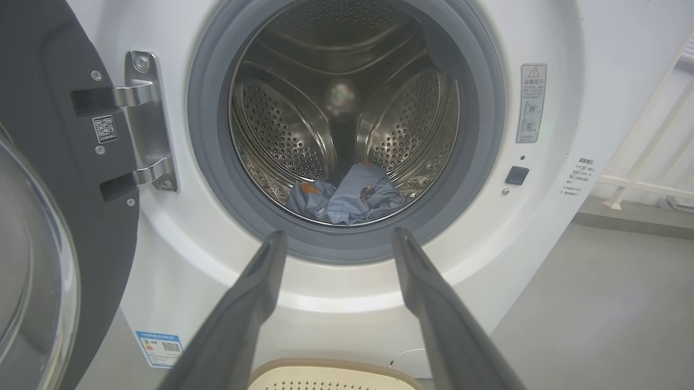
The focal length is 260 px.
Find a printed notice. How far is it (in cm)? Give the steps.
Position in the image: (533, 72)
Edge pixels: (528, 141), (534, 64)
Apparent span = sqrt((534 - 528)^2 + (141 - 64)^2) = 77 px
Physical span: about 8.0 cm
Depth = focal length * physical span / apparent span = 260 * 8.0 / 77 = 27.0 cm
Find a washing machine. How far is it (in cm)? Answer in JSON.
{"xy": [480, 95], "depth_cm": 26.4}
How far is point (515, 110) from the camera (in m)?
0.276
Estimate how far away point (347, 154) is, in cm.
65.1
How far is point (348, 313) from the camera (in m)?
0.401
